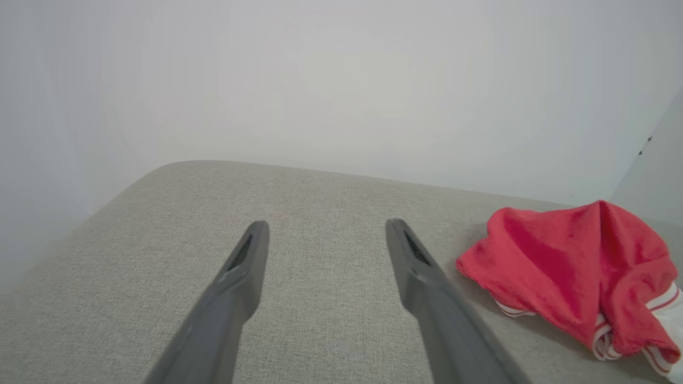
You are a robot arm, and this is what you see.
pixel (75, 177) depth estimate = 67.5 cm.
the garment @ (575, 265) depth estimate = 25.1 cm.
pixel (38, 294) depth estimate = 25.0 cm.
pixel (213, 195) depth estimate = 40.2 cm.
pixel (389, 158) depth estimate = 67.5 cm.
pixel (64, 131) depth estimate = 60.9 cm.
